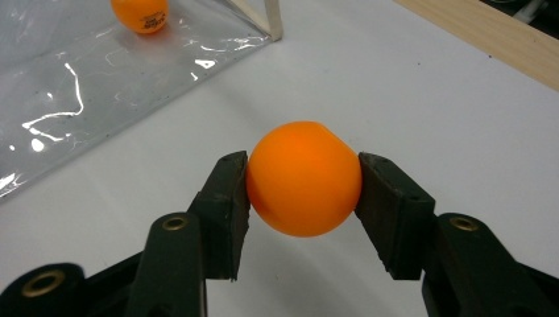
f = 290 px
(1) Please give distance of the surface at (x=77, y=157) from the orange ball at (x=305, y=178).
Solution: ~17.2 cm
(2) Estimate how far from the lens the orange ball at (x=305, y=178) is.
Solution: ~7.4 cm
(3) Taking the surface at (x=389, y=252) as the reference, how far behind it is the surface at (x=495, y=157) in depth?
Solution: ~10.9 cm
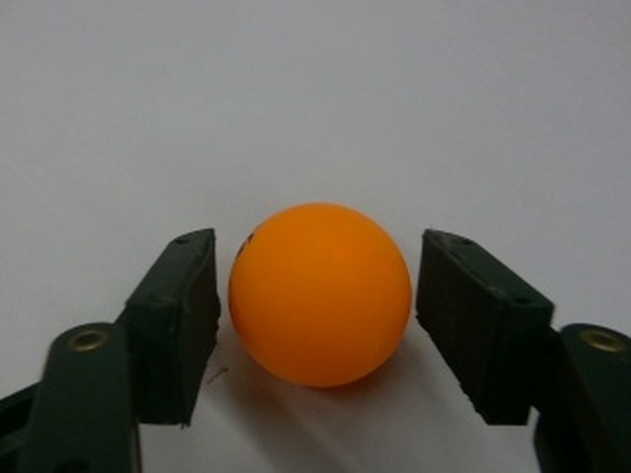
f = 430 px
(4) Please give distance of the surface at (x=79, y=77) from the orange ball at (x=320, y=294).
Solution: ~13.5 cm
(5) Estimate how far from the lens the orange ball at (x=320, y=294) is.
Solution: ~7.6 cm
